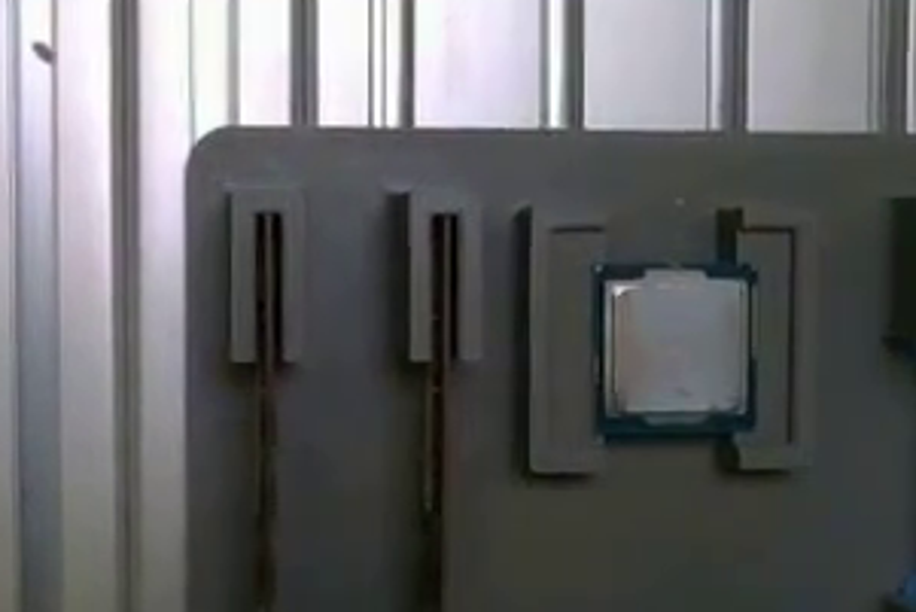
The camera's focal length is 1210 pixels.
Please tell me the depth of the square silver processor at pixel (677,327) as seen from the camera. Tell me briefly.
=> The square silver processor at pixel (677,327) is at a depth of 25.9 cm.
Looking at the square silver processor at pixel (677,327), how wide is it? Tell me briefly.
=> Width-wise, the square silver processor at pixel (677,327) comes in at 3.3 cm.
